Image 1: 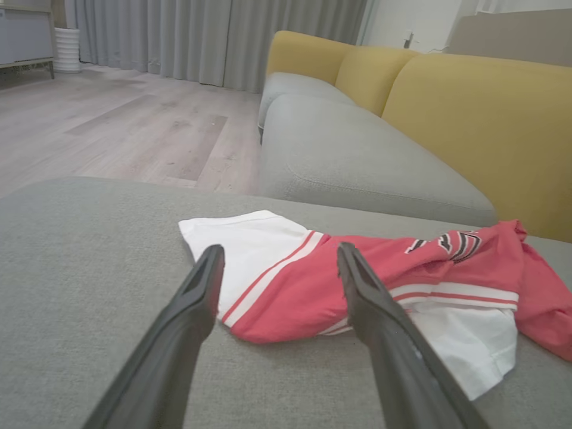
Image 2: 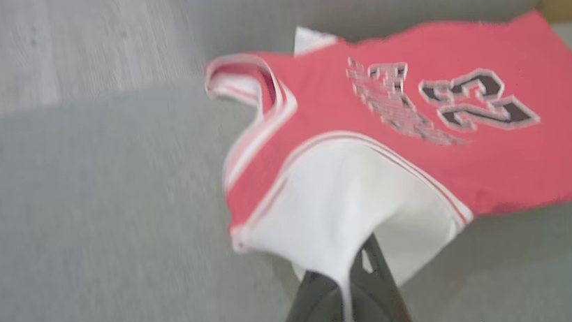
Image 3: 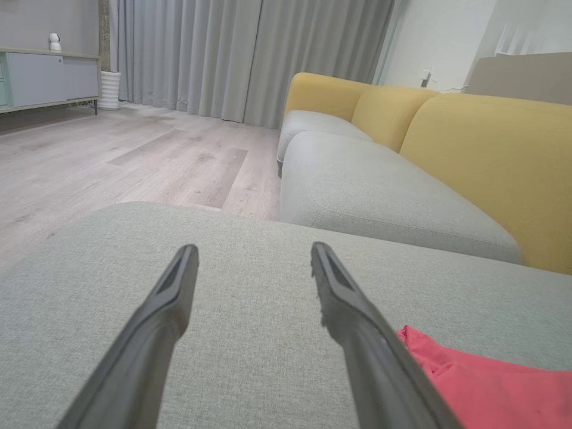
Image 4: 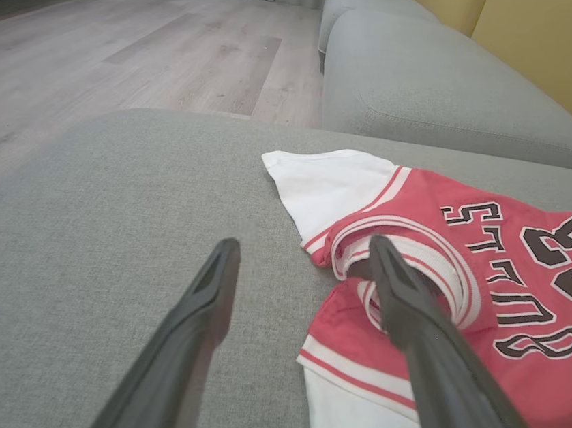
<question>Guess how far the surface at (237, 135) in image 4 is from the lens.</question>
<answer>16.1 inches</answer>
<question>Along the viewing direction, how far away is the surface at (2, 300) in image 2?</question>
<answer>9.2 inches</answer>
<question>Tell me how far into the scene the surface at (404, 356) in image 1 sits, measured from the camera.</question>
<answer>2.5 inches</answer>
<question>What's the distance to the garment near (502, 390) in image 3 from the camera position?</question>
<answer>9.0 inches</answer>
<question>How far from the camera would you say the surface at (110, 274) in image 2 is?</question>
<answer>9.5 inches</answer>
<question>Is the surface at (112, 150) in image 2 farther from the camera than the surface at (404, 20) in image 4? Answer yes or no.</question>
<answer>no</answer>
